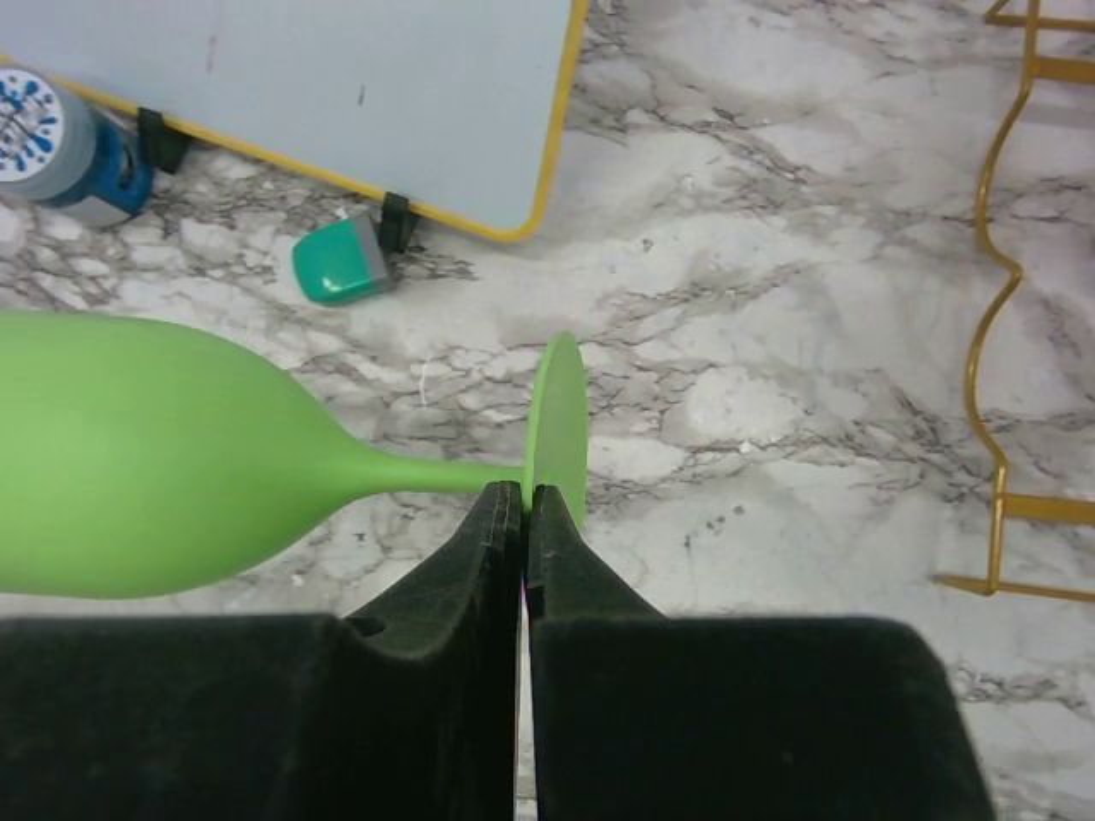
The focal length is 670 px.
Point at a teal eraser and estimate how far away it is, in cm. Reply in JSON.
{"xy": [339, 265], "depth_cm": 38.3}
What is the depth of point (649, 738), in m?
0.030
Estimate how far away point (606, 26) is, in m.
0.406
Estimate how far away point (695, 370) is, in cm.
39.8
